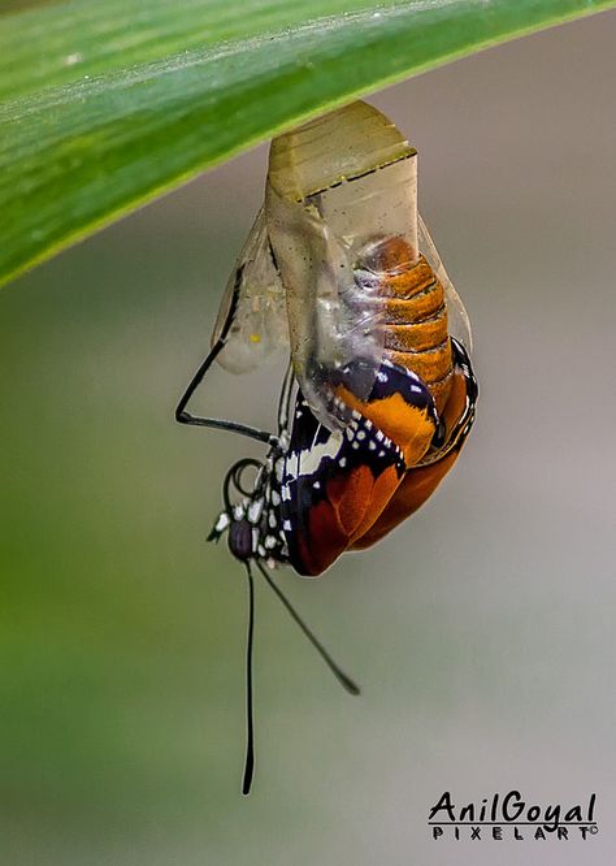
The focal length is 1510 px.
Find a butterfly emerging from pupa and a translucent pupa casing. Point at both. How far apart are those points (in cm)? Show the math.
Butterfly emerging from pupa: pixel (342, 358), depth ≈ 8.9 cm
Translucent pupa casing: pixel (326, 251), depth ≈ 8.7 cm
Gap in the image plane ≈ 0.6 cm
Depth gap = 8.9 - 8.7 = 0.2 cm
Total distance = √(gap in the image plane² + depth gap²) = √(0.6² + 0.2²) = 0.6 cm
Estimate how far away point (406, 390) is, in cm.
8.9
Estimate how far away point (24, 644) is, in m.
0.131
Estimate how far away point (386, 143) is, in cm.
8.5
